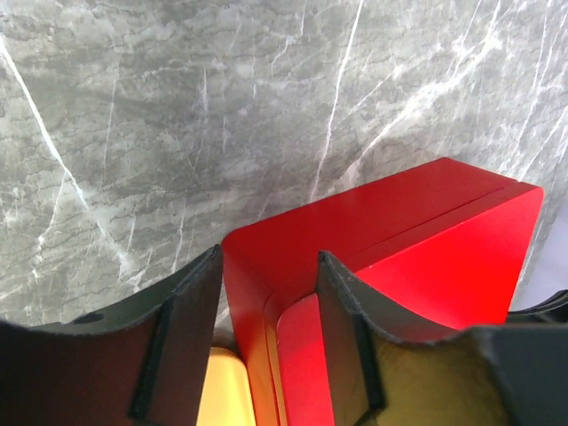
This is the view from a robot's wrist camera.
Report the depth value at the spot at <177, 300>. Roughly 88 mm.
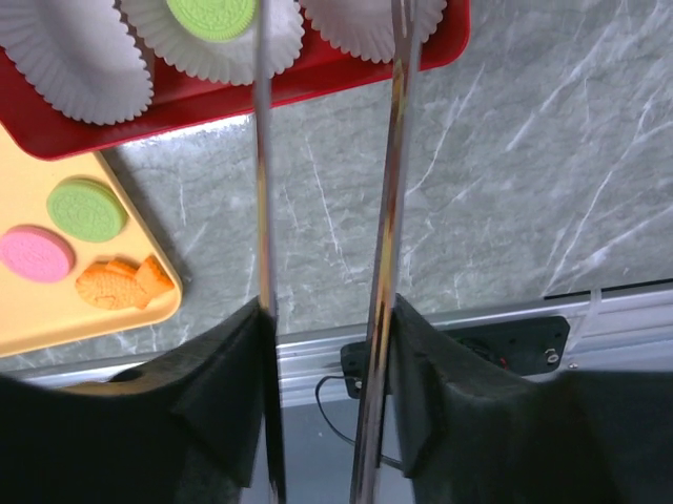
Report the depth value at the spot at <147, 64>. Roughly 207 mm.
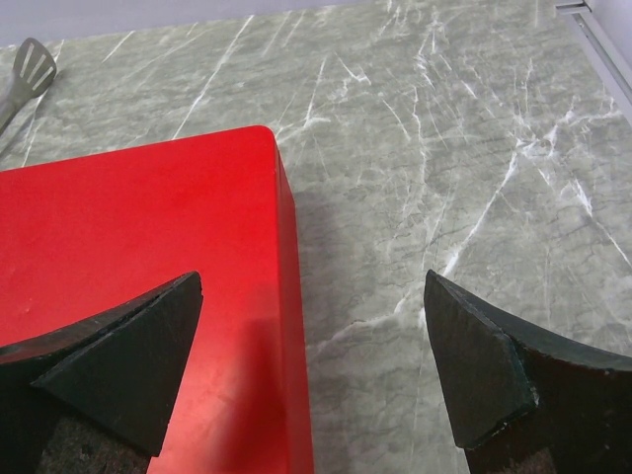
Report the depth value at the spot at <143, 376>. Roughly 104 mm.
